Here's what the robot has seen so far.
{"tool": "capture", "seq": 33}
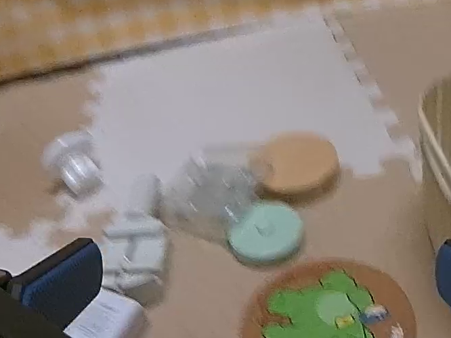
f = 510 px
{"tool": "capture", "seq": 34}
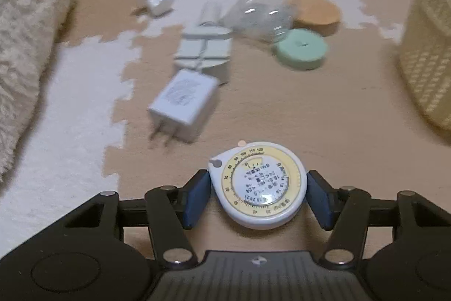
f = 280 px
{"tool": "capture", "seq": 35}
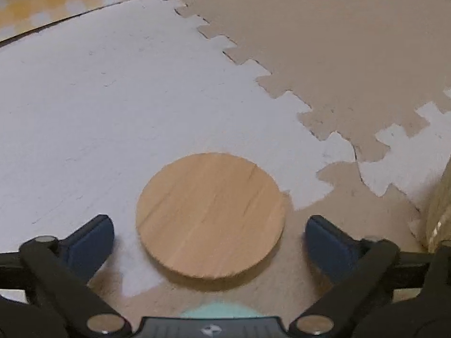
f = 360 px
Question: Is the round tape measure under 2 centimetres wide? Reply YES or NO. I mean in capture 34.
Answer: NO

